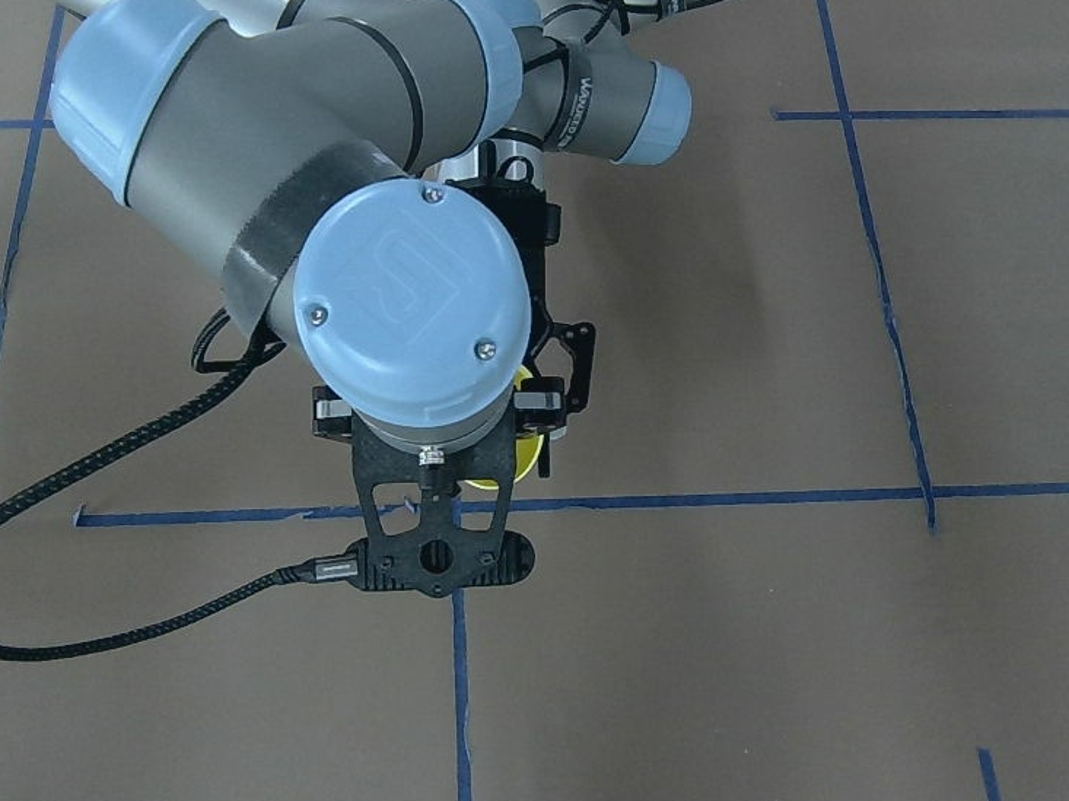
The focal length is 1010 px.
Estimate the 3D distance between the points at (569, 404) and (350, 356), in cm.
37.1
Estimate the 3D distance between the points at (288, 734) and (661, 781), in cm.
28.3
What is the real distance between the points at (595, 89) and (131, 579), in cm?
52.0
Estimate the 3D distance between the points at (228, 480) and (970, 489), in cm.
62.8
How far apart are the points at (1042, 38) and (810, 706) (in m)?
0.761
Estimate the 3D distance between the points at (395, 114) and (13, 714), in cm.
59.4
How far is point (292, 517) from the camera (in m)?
0.821
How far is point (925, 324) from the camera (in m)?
0.926
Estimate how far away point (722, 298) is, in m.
0.925
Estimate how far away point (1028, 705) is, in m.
0.787
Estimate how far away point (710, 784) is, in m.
0.755
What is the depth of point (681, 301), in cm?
92.3
